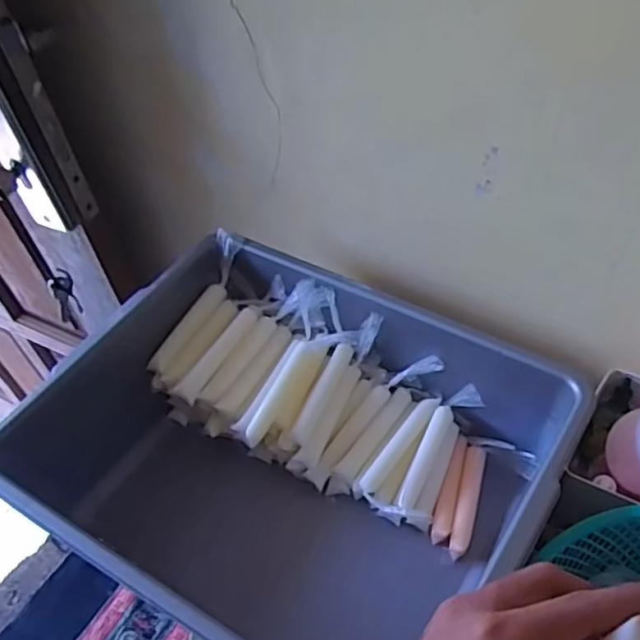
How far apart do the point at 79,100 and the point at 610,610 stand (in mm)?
623

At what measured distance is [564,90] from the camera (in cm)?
41.9

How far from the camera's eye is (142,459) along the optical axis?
610 mm

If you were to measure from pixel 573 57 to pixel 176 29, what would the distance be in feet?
1.150

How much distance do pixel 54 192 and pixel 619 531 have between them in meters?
0.601

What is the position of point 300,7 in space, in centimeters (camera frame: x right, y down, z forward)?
(-1.1, -22.3, 51.4)

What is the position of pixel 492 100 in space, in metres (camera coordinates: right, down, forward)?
(0.119, -0.144, 0.454)

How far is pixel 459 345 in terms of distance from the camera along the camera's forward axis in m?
0.538

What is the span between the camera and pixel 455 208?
1.742ft

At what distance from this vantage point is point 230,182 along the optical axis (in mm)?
683

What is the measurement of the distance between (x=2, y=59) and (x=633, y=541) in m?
0.638

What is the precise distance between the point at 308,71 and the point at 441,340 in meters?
0.238

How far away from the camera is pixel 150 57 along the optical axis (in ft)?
2.191

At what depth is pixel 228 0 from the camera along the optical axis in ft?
1.779

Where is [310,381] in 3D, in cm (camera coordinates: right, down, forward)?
(-0.7, 5.9, 57.4)

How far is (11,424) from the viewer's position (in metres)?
0.503

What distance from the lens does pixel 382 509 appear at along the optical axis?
1.722 ft

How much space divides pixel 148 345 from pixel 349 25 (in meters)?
0.311
